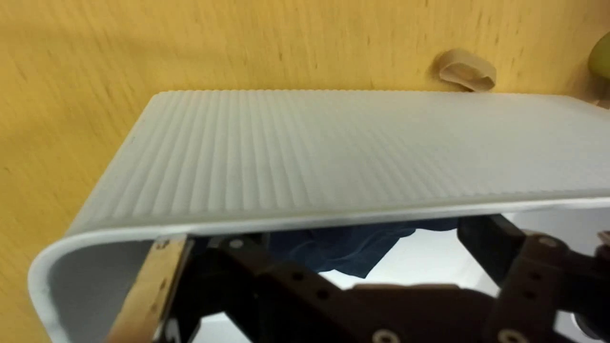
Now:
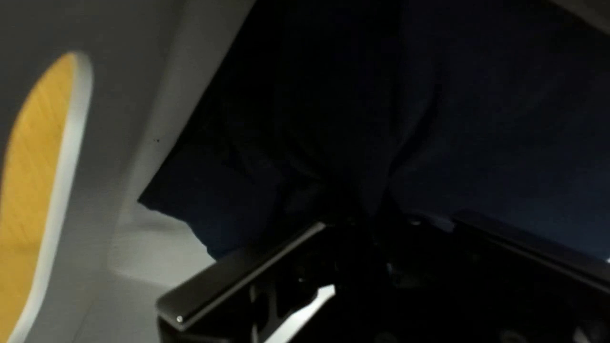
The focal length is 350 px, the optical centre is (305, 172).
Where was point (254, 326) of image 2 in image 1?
on the gripper
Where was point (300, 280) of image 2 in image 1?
on the gripper
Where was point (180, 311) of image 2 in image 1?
on the gripper
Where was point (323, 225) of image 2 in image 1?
on the gripper
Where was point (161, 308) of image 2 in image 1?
on the gripper
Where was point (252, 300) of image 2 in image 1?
on the gripper
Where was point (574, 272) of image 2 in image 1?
on the gripper
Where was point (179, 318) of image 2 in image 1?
on the gripper
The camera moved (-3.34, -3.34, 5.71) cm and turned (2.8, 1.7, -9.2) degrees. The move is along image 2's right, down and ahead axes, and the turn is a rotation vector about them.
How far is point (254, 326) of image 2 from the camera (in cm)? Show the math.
Same point in image 1: it moves with the camera, so can't triangulate
Depth by eye ~ 9.1 cm
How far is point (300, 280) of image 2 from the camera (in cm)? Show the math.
Same point in image 1: it moves with the camera, so can't triangulate
Depth by eye ~ 12.2 cm
